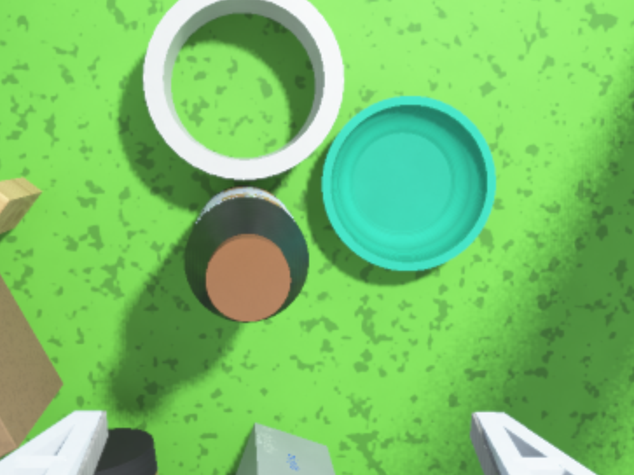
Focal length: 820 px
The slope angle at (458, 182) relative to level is 33°.
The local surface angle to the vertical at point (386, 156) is 90°.
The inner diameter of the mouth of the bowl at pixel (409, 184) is 8 centimetres.
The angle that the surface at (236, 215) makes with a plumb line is 23°.
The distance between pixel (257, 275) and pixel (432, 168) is 18 centimetres.
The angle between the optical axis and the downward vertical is 9°.
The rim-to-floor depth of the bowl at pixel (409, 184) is 2 centimetres.
